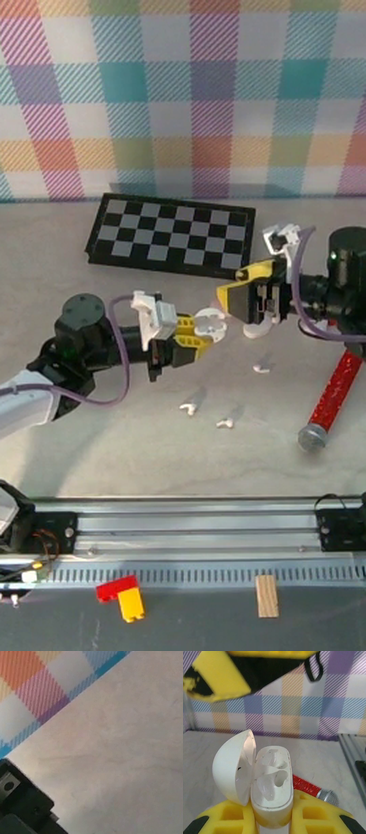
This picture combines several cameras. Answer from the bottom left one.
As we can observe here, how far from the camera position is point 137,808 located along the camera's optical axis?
494 mm

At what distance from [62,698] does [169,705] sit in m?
0.299

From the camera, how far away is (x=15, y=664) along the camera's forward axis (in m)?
0.740

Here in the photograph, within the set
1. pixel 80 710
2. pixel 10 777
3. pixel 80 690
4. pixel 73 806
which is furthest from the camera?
pixel 80 690

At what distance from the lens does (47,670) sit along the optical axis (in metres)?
0.777

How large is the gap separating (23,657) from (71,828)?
386 millimetres

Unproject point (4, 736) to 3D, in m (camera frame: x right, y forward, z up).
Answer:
(-0.193, 0.797, 0.013)

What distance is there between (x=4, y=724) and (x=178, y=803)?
1.502 ft

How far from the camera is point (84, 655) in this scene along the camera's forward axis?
802 mm

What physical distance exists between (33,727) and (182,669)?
36.0cm

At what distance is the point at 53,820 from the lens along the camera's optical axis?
0.740 ft

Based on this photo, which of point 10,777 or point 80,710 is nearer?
point 10,777

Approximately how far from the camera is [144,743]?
0.570 metres

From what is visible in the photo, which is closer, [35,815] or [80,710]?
[35,815]

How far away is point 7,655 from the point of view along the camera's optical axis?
0.726 m

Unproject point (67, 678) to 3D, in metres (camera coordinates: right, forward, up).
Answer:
(-0.054, 0.806, 0.145)

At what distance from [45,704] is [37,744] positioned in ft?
0.419

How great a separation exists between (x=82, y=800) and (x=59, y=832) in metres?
0.329

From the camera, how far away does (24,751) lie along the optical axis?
0.730 meters

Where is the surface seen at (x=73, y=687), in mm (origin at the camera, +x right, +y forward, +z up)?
(-40, 824, 127)

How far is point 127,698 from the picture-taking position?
673 millimetres

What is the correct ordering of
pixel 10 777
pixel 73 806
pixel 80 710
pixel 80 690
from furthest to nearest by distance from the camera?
pixel 80 690, pixel 80 710, pixel 73 806, pixel 10 777
